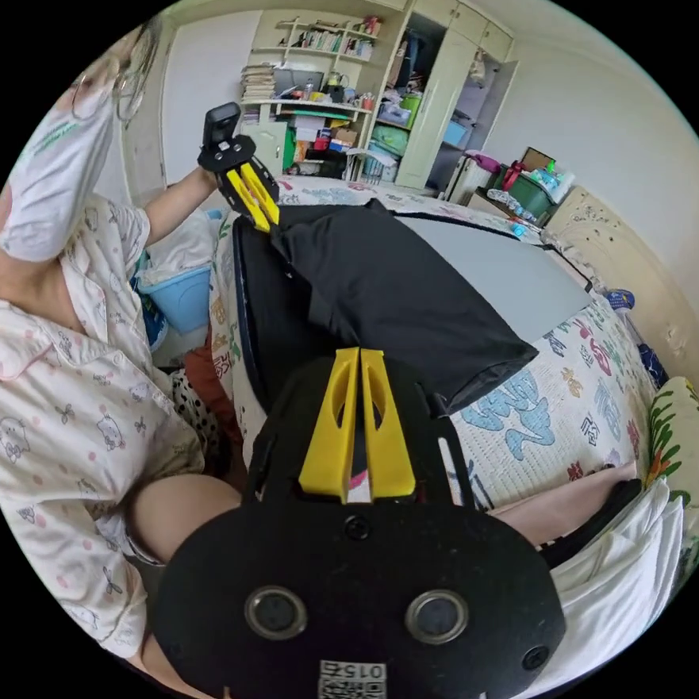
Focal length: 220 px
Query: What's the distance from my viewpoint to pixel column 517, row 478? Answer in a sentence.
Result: From the lens, pixel column 517, row 478 is about 0.346 m away.
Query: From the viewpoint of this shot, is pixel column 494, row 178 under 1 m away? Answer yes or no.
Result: no
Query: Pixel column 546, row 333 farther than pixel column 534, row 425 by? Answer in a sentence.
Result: The distance from the camera to pixel column 546, row 333 exceeds that to pixel column 534, row 425 by 0.242 m.
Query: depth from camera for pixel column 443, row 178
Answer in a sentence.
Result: The z-distance from the camera to pixel column 443, row 178 is 3.885 m.
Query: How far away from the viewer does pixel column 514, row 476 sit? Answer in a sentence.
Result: The depth of pixel column 514, row 476 is 0.348 m.
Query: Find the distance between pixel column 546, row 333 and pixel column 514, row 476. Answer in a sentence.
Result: The straight-line distance between pixel column 546, row 333 and pixel column 514, row 476 is 0.623 m.
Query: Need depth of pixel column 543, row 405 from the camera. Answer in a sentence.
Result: In this image, the depth of pixel column 543, row 405 is roughly 0.466 m.
